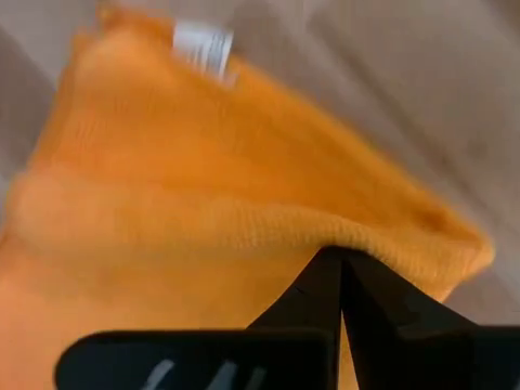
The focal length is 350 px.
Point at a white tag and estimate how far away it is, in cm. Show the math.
Location: (205, 46)
Edge pixels: (173, 41), (228, 56)
Size in pixels = √((228 - 173)² + (56 - 41)²) = 57 px
Physical size ≈ 2.1 cm
Distance from the camera = focal length · physical size / size in pixels = 350 · 2.1 / 57 = 12.9 cm
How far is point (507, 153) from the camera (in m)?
0.120
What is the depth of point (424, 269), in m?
0.104
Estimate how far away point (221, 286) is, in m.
0.133
